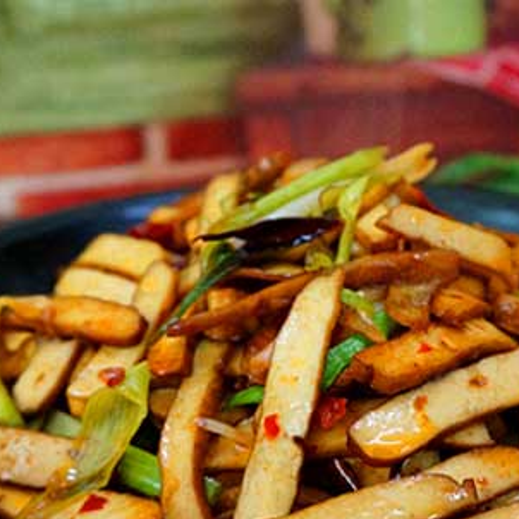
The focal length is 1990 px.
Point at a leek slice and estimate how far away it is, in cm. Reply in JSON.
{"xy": [305, 188], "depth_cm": 47.0}
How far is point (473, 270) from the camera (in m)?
0.448
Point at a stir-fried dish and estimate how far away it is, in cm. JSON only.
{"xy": [313, 385], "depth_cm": 41.4}
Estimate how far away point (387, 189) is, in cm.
46.4
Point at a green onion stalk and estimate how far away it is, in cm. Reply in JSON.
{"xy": [95, 445], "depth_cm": 42.6}
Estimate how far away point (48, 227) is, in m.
0.543
